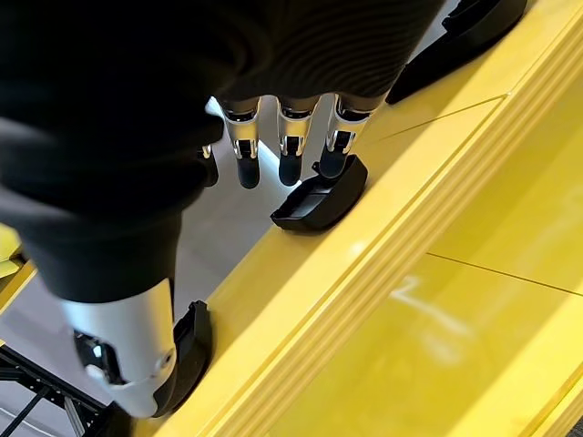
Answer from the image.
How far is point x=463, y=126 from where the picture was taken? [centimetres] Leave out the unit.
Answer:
24
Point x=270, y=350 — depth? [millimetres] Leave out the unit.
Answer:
253
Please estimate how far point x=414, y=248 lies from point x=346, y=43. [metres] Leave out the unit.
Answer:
0.20
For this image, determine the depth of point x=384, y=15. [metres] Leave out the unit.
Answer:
0.06
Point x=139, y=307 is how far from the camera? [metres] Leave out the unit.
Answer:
0.06
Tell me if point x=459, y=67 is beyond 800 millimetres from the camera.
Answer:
no
